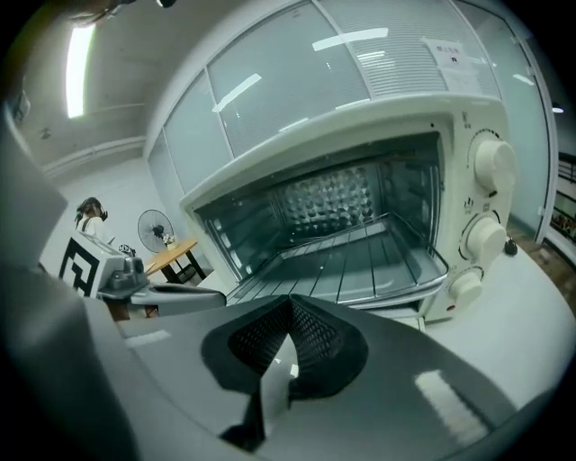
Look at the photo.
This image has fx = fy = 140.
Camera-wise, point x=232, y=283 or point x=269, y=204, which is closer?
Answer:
point x=232, y=283
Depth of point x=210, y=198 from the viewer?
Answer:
169 millimeters
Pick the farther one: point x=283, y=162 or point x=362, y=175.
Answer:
point x=362, y=175
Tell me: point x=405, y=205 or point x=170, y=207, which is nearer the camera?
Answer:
point x=405, y=205
